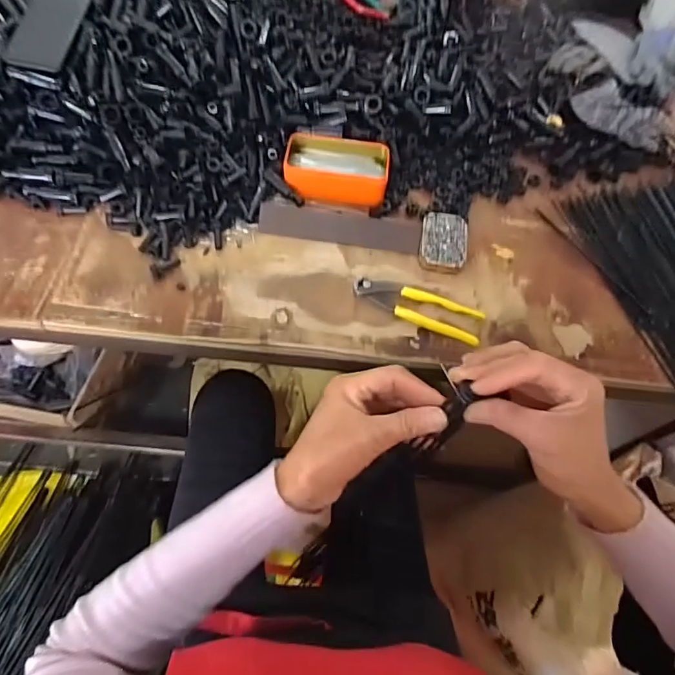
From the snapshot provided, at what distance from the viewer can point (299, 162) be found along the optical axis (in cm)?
67.7

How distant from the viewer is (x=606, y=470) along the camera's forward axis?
0.33 meters

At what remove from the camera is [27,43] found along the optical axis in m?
0.62

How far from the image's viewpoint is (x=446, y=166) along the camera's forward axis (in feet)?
2.27

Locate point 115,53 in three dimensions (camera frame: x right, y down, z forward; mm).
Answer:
(-296, -379, 630)

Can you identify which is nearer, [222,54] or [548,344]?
[548,344]

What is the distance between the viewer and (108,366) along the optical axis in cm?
106.8

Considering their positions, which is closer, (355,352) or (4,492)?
(355,352)

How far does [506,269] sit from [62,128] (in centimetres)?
62.6

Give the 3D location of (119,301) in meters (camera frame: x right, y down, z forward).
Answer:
(-0.263, -0.043, 0.569)

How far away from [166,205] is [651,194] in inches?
26.58

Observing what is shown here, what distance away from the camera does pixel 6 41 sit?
0.62 m

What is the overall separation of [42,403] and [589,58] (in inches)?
49.42

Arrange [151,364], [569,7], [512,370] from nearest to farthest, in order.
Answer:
[512,370] < [569,7] < [151,364]

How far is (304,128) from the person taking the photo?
2.196 feet

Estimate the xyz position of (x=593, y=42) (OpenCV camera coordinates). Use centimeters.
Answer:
(44.0, -50.6, 81.1)

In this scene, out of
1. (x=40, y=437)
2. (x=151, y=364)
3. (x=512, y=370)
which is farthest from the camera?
(x=151, y=364)

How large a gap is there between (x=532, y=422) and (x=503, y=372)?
0.04 meters

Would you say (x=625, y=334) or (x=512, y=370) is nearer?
(x=512, y=370)

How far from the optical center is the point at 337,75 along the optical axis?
2.285 ft

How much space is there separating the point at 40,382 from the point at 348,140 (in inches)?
34.55

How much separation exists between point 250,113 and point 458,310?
411 millimetres

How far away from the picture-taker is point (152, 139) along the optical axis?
636 mm
